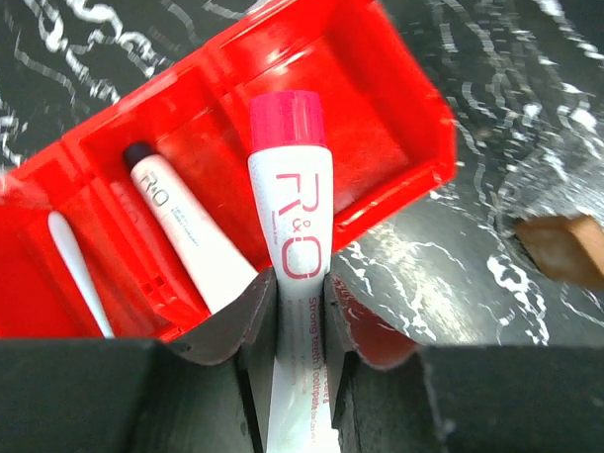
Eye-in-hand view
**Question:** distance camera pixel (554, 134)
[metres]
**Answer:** It's about 0.350 metres away.

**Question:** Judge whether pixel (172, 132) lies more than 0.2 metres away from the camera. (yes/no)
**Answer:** yes

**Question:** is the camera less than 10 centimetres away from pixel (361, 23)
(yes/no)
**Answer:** no

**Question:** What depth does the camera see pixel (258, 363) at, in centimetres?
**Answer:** I'd say 8.7 centimetres.

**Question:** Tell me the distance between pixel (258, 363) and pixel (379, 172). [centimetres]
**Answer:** roughly 28.3 centimetres

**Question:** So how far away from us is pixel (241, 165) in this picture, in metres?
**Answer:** Depth: 0.347 metres.

